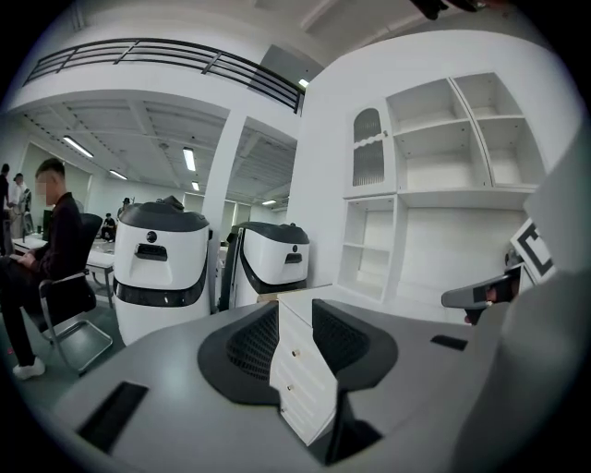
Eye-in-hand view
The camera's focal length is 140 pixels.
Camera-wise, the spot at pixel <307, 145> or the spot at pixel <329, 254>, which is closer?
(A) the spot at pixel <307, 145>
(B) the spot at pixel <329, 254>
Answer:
(B)
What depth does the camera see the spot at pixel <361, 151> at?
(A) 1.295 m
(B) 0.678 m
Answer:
(B)
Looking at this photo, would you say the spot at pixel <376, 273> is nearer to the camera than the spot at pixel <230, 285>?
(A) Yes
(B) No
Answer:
(A)
